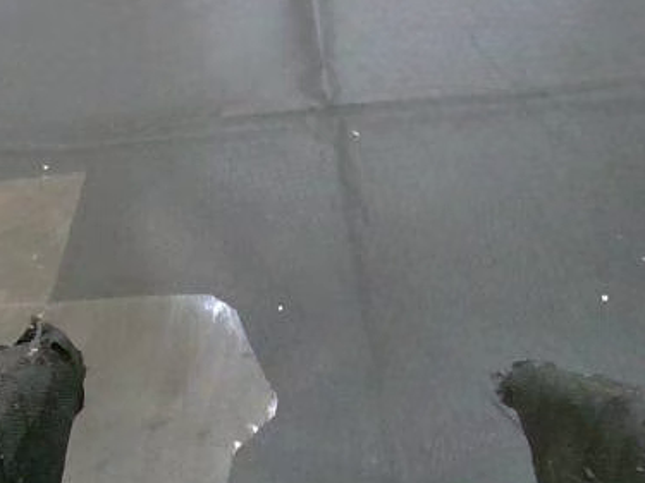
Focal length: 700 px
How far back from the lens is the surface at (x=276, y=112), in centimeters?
24.4 centimeters
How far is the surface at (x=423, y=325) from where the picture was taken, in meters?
0.181 meters
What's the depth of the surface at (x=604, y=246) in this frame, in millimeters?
198 millimeters
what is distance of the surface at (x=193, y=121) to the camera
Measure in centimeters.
24.4 centimeters
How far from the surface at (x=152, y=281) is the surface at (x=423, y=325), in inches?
3.0 inches
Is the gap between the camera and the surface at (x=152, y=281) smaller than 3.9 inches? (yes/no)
No
